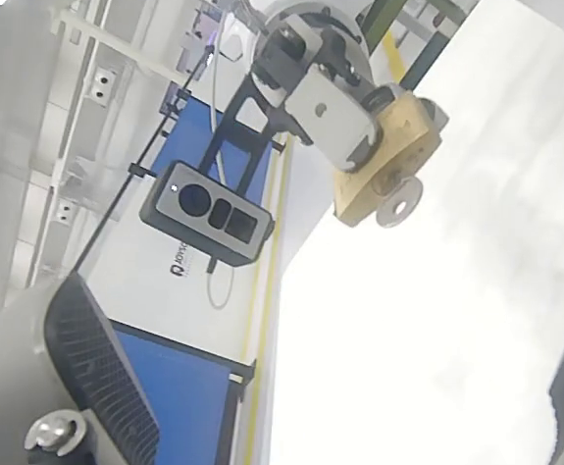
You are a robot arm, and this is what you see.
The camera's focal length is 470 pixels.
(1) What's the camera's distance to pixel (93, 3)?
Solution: Estimated at 5.497 metres.
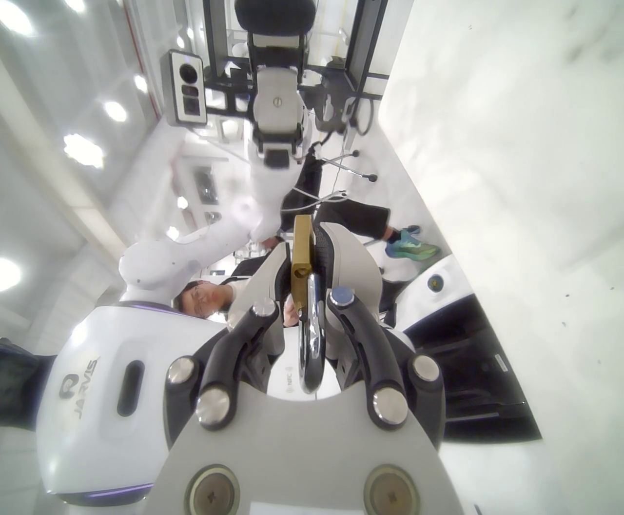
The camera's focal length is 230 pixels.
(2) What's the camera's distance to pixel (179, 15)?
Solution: Estimated at 3.874 metres.
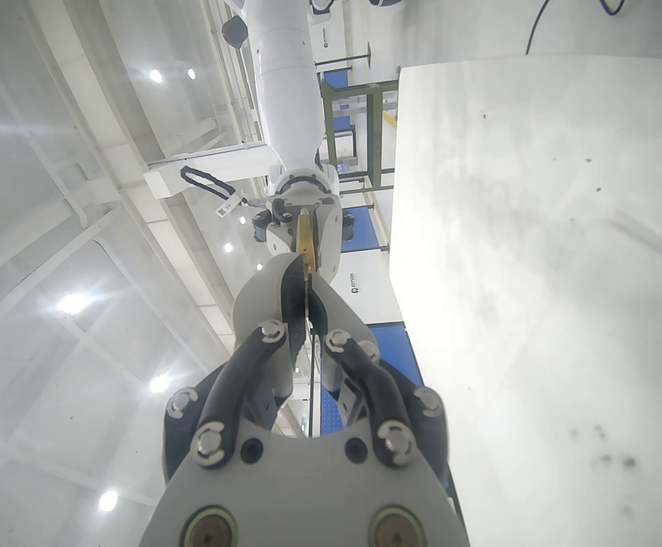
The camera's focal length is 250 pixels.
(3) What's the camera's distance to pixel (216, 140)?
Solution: Estimated at 4.771 metres.
